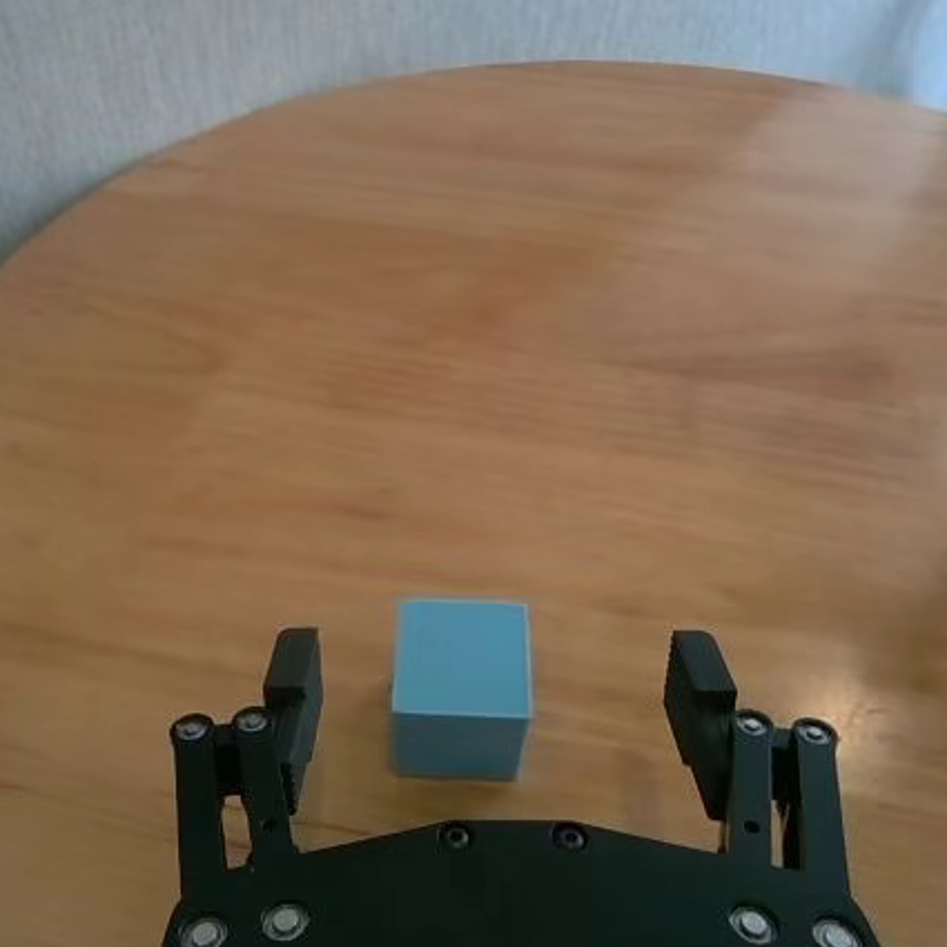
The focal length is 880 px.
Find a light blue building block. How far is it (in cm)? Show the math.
Position in the image: (462, 691)
Endpoints: (462, 600), (462, 776)
Apparent size = 776 − 600 = 176 px
True size ≈ 4.1 cm
Depth = focal length × true size ÷ apparent size = 880 × 4.1 ÷ 176 = 20.5 cm
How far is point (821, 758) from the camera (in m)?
0.137
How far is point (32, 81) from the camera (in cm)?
37.5
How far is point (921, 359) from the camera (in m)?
0.330
